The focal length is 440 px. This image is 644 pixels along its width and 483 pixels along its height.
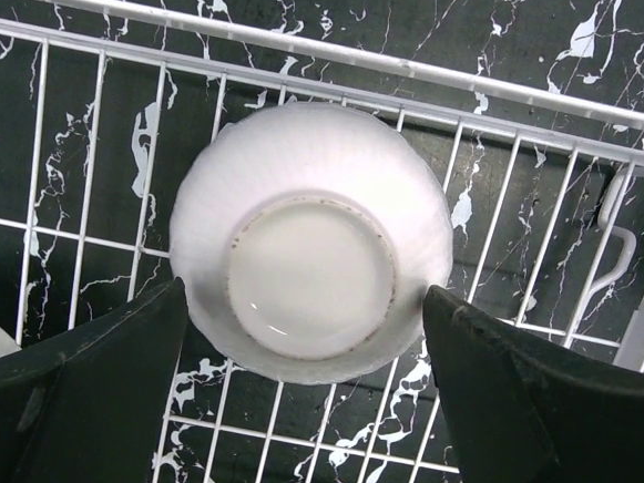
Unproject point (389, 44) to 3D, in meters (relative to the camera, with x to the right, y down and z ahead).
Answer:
(0.035, -0.102, 0.225)

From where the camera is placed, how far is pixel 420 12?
22.2 cm

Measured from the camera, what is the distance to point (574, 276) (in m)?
0.25

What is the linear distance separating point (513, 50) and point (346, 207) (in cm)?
16.6

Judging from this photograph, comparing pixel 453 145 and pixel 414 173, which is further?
pixel 453 145

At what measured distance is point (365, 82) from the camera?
0.23 metres

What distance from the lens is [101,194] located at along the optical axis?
9.35 inches

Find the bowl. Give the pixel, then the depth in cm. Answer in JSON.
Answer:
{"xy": [306, 291], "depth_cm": 13.0}

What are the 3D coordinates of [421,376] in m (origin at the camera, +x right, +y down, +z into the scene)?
(0.059, 0.080, 0.261)

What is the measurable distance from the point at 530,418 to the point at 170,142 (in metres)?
0.21

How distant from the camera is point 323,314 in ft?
0.43

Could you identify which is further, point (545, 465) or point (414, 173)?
point (414, 173)

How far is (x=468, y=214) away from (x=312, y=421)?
0.15 metres

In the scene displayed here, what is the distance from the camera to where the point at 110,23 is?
22.0cm

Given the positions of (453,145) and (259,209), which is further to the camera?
(453,145)

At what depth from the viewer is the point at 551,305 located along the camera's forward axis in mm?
253

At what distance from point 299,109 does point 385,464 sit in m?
0.23

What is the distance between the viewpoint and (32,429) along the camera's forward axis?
0.219 feet
